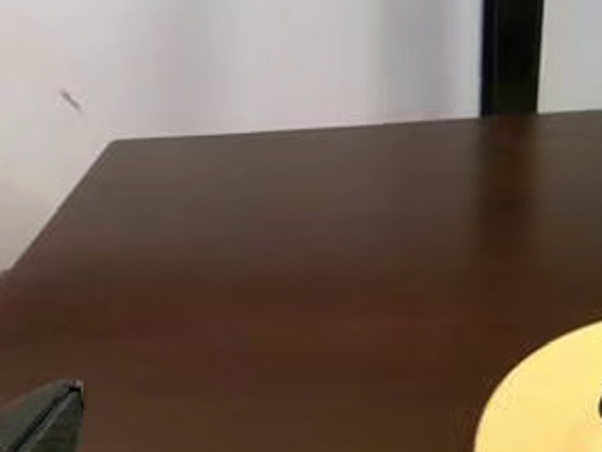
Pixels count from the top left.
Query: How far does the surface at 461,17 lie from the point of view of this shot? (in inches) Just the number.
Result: 38.7
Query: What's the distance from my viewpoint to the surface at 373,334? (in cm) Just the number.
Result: 36.6
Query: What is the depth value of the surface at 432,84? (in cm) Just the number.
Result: 101.7
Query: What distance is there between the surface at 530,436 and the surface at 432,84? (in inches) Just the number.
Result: 30.7
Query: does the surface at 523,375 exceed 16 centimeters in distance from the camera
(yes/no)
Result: Yes
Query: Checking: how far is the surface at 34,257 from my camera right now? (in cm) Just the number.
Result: 47.5
